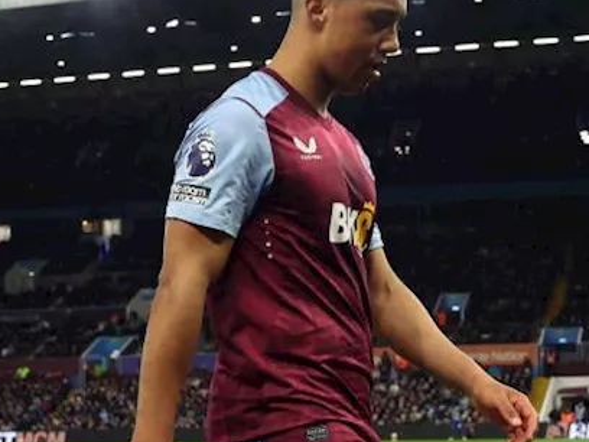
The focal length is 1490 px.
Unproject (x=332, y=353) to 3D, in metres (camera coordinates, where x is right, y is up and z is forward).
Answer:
(0.09, -0.31, 3.46)

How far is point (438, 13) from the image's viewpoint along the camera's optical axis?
4908cm

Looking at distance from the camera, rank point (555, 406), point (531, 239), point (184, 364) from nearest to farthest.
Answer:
point (184, 364) < point (555, 406) < point (531, 239)

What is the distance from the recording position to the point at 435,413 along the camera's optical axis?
47.1 metres

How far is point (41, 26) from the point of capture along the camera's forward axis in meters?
49.4

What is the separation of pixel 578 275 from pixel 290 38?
55.1 m

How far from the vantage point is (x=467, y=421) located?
4558 centimetres

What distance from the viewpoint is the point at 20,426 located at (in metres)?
49.5

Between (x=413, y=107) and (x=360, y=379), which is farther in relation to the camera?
(x=413, y=107)

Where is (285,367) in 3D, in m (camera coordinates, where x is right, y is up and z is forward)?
(-0.02, -0.33, 3.38)

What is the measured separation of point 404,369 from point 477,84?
49.8 ft

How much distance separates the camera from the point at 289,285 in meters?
3.44

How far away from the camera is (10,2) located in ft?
141

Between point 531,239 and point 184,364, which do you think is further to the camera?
point 531,239

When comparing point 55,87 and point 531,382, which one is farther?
point 55,87

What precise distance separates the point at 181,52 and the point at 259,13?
8563 millimetres

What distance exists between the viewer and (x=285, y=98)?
352cm

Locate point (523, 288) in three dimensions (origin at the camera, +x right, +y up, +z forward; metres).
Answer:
(8.88, -2.60, 57.45)

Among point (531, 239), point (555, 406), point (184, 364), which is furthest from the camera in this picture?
point (531, 239)

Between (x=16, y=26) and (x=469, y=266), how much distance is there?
2085 cm

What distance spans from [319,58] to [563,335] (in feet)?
164

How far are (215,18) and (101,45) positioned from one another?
285 inches

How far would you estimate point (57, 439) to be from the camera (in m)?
48.1
